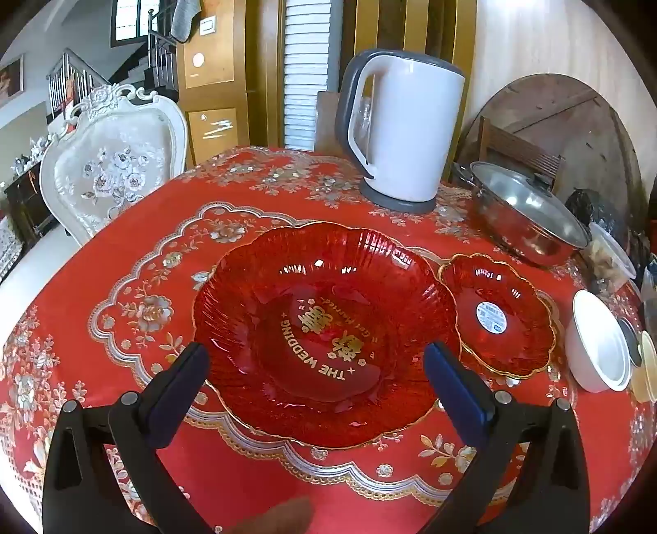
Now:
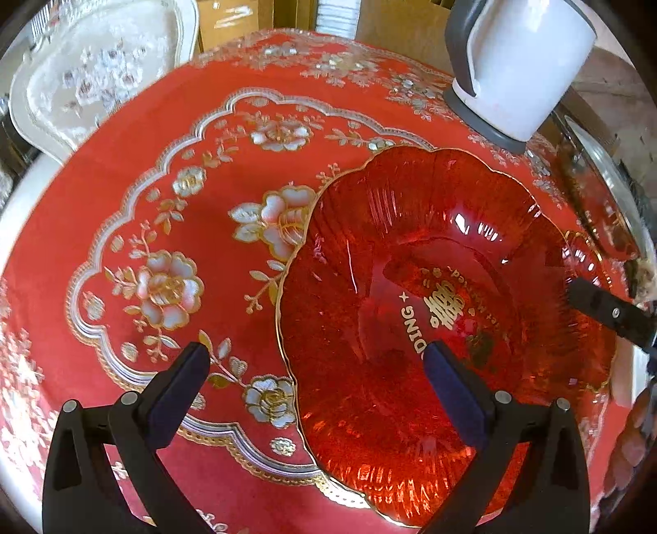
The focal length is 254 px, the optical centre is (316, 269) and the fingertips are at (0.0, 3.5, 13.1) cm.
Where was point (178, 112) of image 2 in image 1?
[168, 217]
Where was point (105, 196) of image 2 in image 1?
[121, 264]
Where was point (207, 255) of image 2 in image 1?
[178, 297]
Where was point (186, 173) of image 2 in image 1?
[171, 255]
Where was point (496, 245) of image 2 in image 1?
[361, 278]
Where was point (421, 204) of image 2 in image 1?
[293, 261]
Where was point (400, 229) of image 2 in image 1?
[281, 278]
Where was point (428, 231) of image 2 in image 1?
[304, 277]
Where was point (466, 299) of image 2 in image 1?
[334, 315]
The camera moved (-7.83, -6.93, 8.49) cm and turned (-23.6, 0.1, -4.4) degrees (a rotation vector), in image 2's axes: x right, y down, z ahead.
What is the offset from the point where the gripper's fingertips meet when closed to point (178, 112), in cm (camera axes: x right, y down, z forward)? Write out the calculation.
Match in image 1: (168, 217)
Lens distortion: too large to triangulate
Estimated depth ≈ 19.2 cm
Right of the camera ≈ -13.9 cm
Down from the camera ≈ -15.8 cm
Offset = (right, down, depth) - fingertips = (-13.9, -15.8, 19.2) - (0.0, 3.5, 13.1) = (-13.9, -19.3, 6.1) cm
Would the fingertips close on that exact spot? no
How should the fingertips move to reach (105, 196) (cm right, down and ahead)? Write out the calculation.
Match in image 1: (121, 264)
Lens distortion: too large to triangulate
Estimated depth ≈ 14.9 cm
Right of the camera ≈ -17.4 cm
Down from the camera ≈ -6.0 cm
Offset = (right, down, depth) - fingertips = (-17.4, -6.0, 14.9) - (0.0, 3.5, 13.1) = (-17.4, -9.5, 1.8) cm
Would the fingertips close on that exact spot? no
